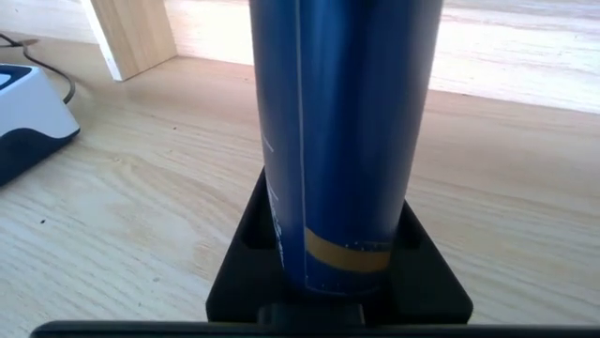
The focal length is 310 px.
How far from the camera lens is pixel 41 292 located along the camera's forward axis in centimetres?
17.2

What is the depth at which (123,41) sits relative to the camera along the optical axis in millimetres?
390

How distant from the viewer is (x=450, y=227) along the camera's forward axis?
19.1 centimetres

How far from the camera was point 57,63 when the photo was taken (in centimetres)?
46.3

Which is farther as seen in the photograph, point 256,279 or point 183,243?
point 183,243

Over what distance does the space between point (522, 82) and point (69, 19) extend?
2.211 feet

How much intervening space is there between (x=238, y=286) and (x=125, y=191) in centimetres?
20.3

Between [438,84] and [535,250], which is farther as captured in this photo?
[438,84]

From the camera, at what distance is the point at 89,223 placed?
0.686 feet

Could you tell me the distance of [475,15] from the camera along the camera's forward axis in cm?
27.3

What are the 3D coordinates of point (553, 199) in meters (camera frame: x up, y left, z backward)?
(-0.019, -0.171, -0.204)

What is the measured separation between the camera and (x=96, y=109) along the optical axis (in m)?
0.343

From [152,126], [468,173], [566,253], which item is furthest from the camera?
[152,126]

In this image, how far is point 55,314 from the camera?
0.162m

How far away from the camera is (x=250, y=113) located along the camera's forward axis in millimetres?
313

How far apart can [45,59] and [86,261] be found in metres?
0.462

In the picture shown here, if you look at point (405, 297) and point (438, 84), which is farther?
point (438, 84)

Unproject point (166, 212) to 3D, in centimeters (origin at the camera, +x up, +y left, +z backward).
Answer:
(-2.9, 9.2, -21.4)

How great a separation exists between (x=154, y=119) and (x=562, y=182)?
356mm

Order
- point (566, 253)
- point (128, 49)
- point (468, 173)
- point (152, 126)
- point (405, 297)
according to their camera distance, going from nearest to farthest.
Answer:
1. point (405, 297)
2. point (566, 253)
3. point (468, 173)
4. point (152, 126)
5. point (128, 49)

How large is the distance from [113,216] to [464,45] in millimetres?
334

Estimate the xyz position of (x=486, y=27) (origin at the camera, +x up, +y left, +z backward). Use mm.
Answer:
(129, -170, -275)

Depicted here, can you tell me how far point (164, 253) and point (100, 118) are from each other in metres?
0.217
